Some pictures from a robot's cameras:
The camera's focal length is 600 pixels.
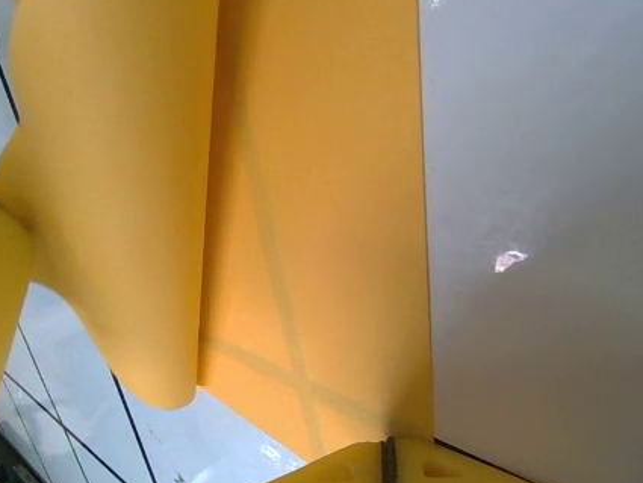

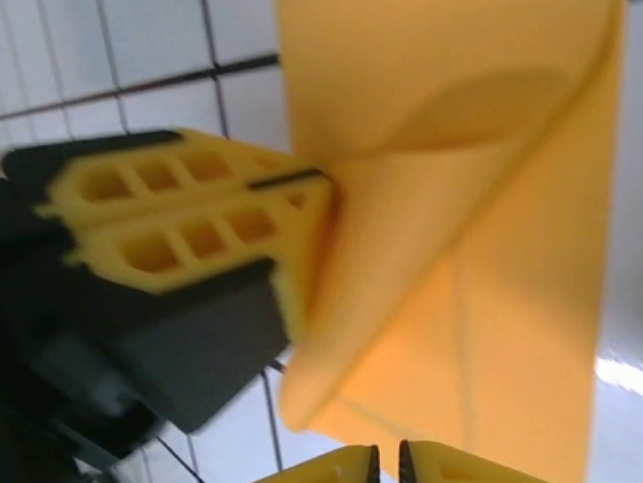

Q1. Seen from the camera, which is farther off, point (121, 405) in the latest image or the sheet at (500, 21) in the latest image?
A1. Point (121, 405) in the latest image

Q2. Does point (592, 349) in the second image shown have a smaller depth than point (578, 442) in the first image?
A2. No

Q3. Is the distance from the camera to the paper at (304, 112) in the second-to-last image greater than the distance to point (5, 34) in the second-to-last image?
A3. No

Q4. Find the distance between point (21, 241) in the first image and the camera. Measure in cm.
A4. 10.7 cm

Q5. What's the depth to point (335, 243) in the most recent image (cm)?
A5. 14.7 cm

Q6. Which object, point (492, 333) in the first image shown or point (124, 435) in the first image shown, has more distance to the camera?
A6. Point (124, 435) in the first image shown

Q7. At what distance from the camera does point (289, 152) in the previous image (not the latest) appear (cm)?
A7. 8.4 cm

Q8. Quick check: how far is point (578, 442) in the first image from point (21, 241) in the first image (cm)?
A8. 9.4 cm

